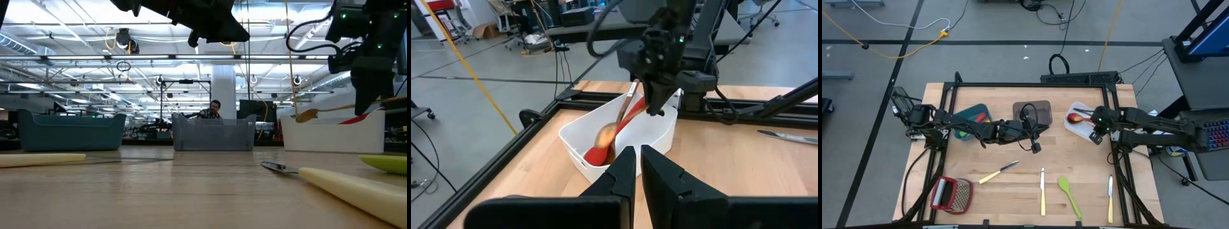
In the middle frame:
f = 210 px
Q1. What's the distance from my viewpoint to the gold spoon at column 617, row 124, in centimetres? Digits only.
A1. 41.1

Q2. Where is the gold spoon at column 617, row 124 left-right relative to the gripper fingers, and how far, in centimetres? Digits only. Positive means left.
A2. +0.8

